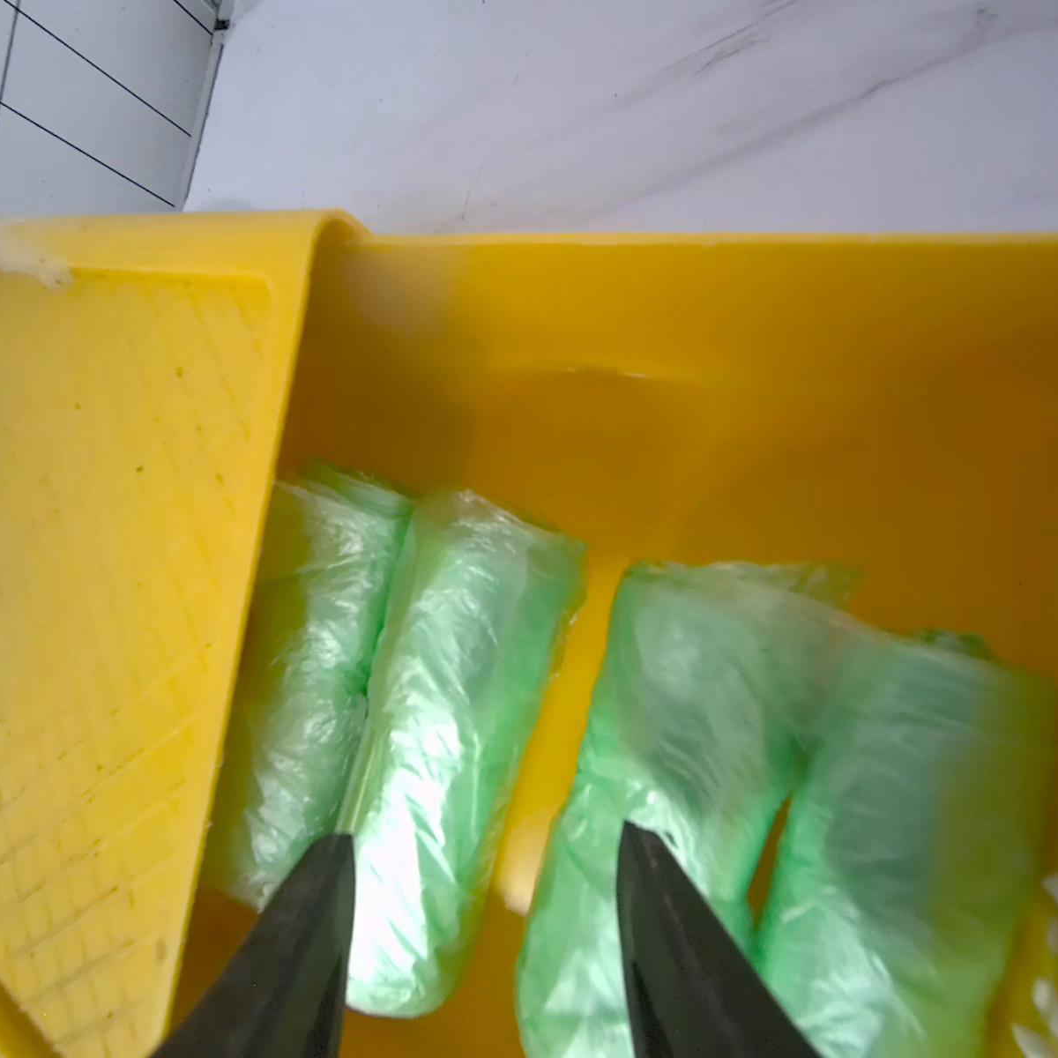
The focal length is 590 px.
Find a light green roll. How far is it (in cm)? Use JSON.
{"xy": [337, 523], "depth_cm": 13.3}
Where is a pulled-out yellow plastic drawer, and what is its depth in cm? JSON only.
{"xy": [37, 777], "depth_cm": 13.7}
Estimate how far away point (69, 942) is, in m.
0.128
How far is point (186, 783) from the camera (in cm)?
11.2
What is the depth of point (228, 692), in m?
0.107
